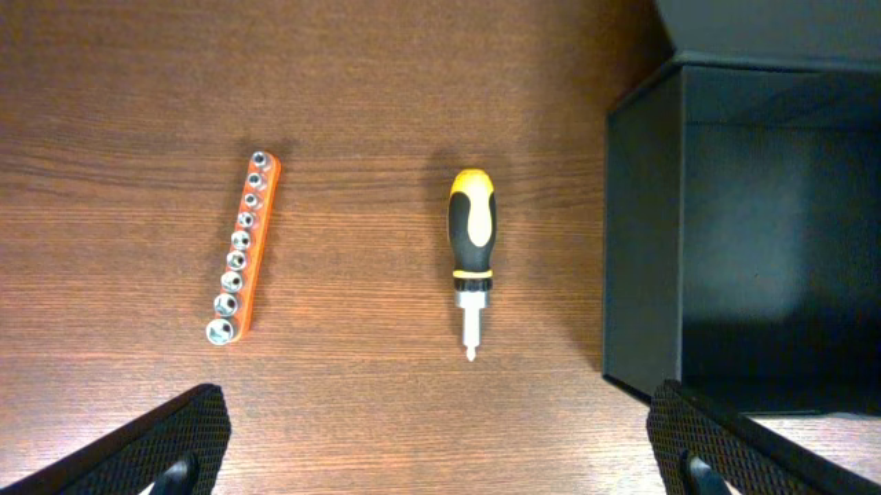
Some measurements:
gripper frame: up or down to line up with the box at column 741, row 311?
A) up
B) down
B) down
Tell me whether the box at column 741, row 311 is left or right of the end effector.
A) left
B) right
B) right
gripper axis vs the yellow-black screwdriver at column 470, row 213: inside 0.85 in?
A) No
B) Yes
A) No
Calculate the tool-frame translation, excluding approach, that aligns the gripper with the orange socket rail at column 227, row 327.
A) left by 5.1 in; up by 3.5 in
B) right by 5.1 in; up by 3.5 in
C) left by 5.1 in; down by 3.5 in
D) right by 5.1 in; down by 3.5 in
C) left by 5.1 in; down by 3.5 in
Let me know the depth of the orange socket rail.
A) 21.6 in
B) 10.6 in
B) 10.6 in
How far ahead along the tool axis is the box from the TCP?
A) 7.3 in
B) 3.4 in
A) 7.3 in
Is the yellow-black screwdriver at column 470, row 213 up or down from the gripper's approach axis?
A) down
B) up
A) down
